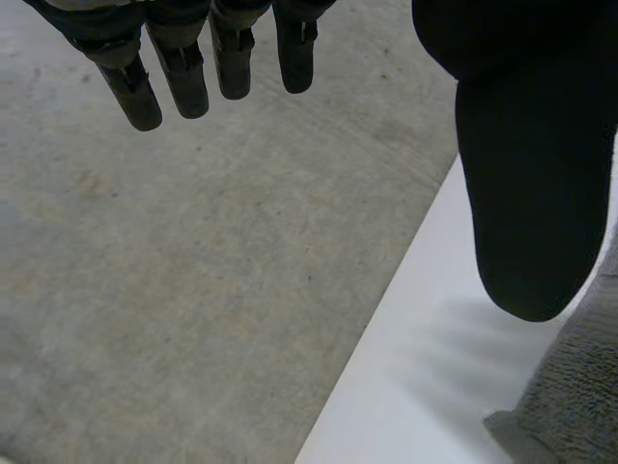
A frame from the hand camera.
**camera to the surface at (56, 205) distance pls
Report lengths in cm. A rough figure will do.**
~47 centimeters.

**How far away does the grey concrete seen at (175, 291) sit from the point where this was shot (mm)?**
~484 millimeters.

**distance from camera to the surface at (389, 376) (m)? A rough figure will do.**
~0.39 meters.

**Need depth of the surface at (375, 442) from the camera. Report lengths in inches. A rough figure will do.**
~14 inches.

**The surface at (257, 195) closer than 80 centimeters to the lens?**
Yep.

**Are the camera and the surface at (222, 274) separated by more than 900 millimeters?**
Nope.

